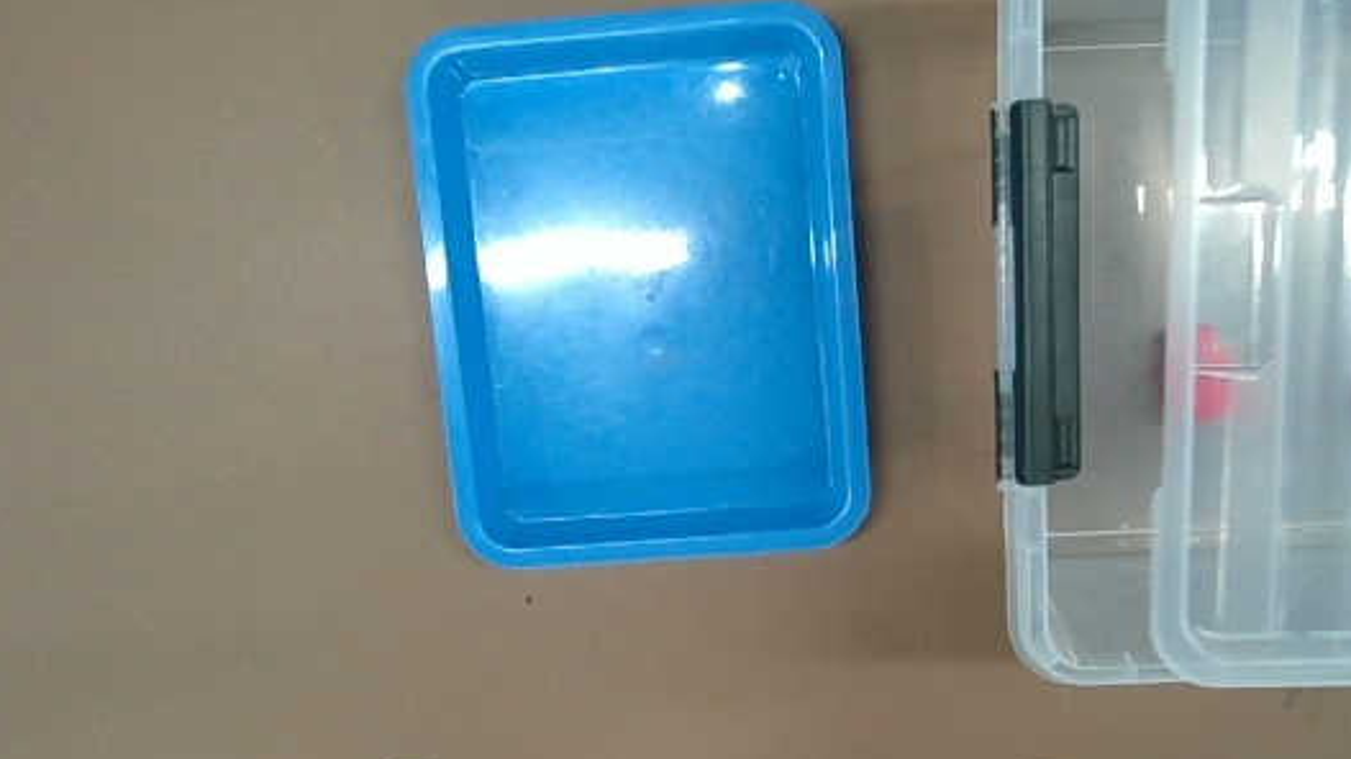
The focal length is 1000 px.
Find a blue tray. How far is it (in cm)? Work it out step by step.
Location: (639, 188)
Edge pixels: (620, 15), (660, 557)
Apparent size = √((660 - 620)² + (557 - 15)²) = 543 px
Actual size ≈ 32.7 cm
Distance from the camera = focal length × actual size / apparent size = 1000 × 32.7 / 543 = 60.2 cm
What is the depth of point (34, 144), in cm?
62.5
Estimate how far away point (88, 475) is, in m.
0.656
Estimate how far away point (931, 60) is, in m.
0.609
